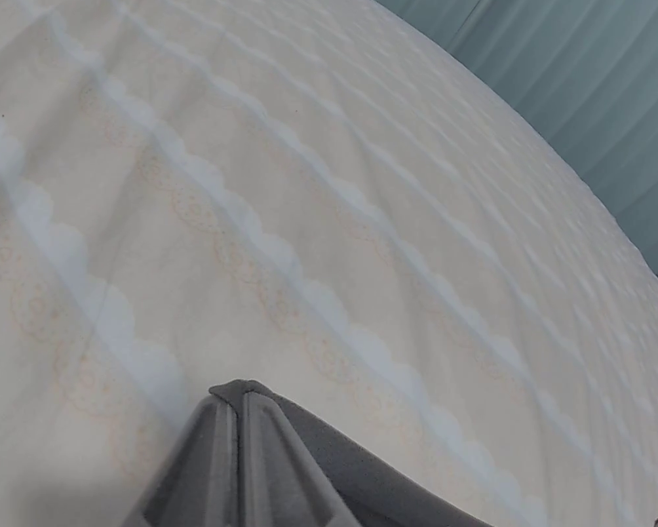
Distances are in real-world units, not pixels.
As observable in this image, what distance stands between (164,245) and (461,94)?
0.638 m

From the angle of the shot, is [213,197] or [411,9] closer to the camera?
[213,197]

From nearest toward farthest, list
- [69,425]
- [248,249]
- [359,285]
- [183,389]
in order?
[69,425], [183,389], [248,249], [359,285]

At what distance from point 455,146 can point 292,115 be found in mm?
228

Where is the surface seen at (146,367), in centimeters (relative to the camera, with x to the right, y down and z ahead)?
(-5.8, 3.6, 10.0)

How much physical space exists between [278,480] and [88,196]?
0.410 ft

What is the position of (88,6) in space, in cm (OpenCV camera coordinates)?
(-18.1, -20.8, 17.9)

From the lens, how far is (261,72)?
24.5cm

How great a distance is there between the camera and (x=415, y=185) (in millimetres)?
266

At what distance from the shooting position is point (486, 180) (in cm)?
37.0

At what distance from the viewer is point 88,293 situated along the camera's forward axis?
9.8 cm

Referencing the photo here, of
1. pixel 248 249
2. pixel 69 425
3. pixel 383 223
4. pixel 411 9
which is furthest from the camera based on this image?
pixel 411 9

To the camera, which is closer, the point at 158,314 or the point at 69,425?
the point at 69,425

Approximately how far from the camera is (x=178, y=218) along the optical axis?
0.443ft

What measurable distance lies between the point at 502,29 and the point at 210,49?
1.309 m

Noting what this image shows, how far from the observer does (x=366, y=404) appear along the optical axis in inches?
5.59

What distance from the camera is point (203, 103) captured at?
0.186 m

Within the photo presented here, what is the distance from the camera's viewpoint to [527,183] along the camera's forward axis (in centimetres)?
47.1

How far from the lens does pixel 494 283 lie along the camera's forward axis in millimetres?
253

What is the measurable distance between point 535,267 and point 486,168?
0.461 ft

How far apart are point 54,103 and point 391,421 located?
223 millimetres

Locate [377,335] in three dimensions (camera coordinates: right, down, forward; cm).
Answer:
(2.4, 3.4, 16.5)
